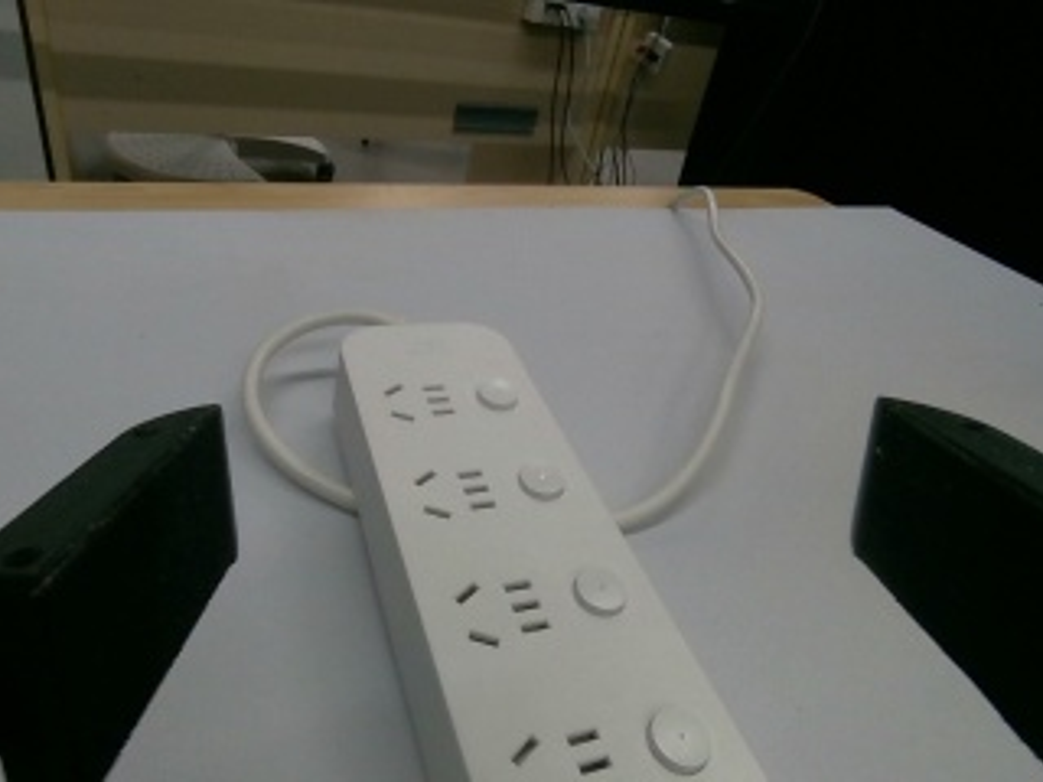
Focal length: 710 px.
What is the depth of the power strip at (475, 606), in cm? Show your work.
True size ≈ 7.4 cm
Edges: (396, 653), (615, 524)
Size in pixels = √((615 − 396)² + (653 − 524)²) = 254 px
Distance = focal length × true size ÷ size in pixels = 710 × 7.4 ÷ 254 = 20.7 cm
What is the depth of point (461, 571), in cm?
19.1
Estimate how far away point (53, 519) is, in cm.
6.9
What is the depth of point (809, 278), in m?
0.505
